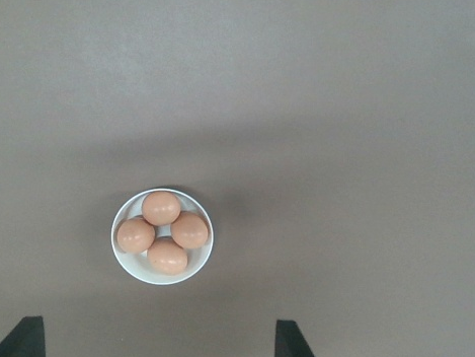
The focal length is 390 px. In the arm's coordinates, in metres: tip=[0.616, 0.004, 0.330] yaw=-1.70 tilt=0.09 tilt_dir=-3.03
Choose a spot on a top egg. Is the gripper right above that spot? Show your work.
Top egg: at (161, 206)
Going straight down, the gripper lands at: (172, 179)
Gap right in the picture ≈ -0.013 m
Gap up in the picture ≈ -0.023 m
Picture right, in the arm's axes = (cos(yaw), sin(yaw)) = (cos(-1.70), sin(-1.70)) = (-0.129, -0.992)
Picture up, in the arm's axes = (-sin(yaw), cos(yaw)) = (0.992, -0.129)
Move = gap right · picture right + gap up · picture up = -0.013 · (-0.129, -0.992) + (-0.023) · (0.992, -0.129) = (-0.021, 0.016) m
Target = tip + move = (0.616, 0.004) + (-0.021, 0.016) = (0.595, 0.020) m
Distance to move = √((-0.021)² + 0.016²) = 0.026 m
Lined up (within 0.02 m)? 0.026 ≥ 0.02, so no
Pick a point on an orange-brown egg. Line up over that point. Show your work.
Orange-brown egg: at (137, 234)
Going straight down, the gripper lands at: (172, 179)
Gap right in the picture ≈ -0.042 m
Gap up in the picture ≈ -0.055 m
Picture right, in the arm's axes = (cos(yaw), sin(yaw)) = (cos(-1.70), sin(-1.70)) = (-0.129, -0.992)
Picture up, in the arm's axes = (-sin(yaw), cos(yaw)) = (0.992, -0.129)
Move = gap right · picture right + gap up · picture up = -0.042 · (-0.129, -0.992) + (-0.055) · (0.992, -0.129) = (-0.049, 0.049) m
Target = tip + move = (0.616, 0.004) + (-0.049, 0.049) = (0.567, 0.053) m
Distance to move = √((-0.049)² + 0.049²) = 0.069 m
Lined up before the move (within 0.02 m)? 0.069 ≥ 0.02, so no
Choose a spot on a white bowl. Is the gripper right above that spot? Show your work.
White bowl: at (137, 264)
Going straight down, the gripper lands at: (172, 179)
Gap right in the picture ≈ -0.045 m
Gap up in the picture ≈ -0.098 m
Picture right, in the arm's axes = (cos(yaw), sin(yaw)) = (cos(-1.70), sin(-1.70)) = (-0.129, -0.992)
Picture up, in the arm's axes = (-sin(yaw), cos(yaw)) = (0.992, -0.129)
Move = gap right · picture right + gap up · picture up = -0.045 · (-0.129, -0.992) + (-0.098) · (0.992, -0.129) = (-0.091, 0.057) m
Target = tip + move = (0.616, 0.004) + (-0.091, 0.057) = (0.525, 0.061) m
Distance to move = √((-0.091)² + 0.057²) = 0.107 m
Lined up (within 0.02 m)? 0.107 ≥ 0.02, so no
